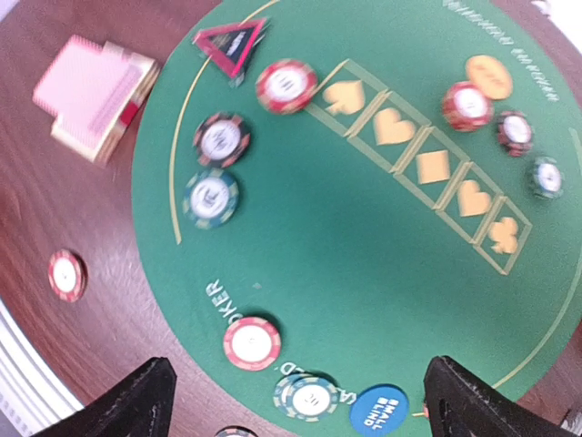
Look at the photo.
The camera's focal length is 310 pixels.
> To push the red chip at pixel (x=251, y=341) away from the orange button at pixel (x=488, y=76), should I put my hand on the left or right side of the red chip at pixel (x=251, y=341), as seen from the camera?
Right.
> Going to the blue button at pixel (x=378, y=410) and then back again, does the gripper move leftward first, in the camera's view?
No.
> If I crop the image to keep only what lies right of the gripper, will the orange button at pixel (x=488, y=76) still be in the crop?
Yes.
> To stop the red chip at pixel (x=251, y=341) from being pushed sideways into the blue button at pixel (x=378, y=410), which side of the red chip at pixel (x=251, y=341) should a stopper go on, left or right, as the camera sees it?
Right.
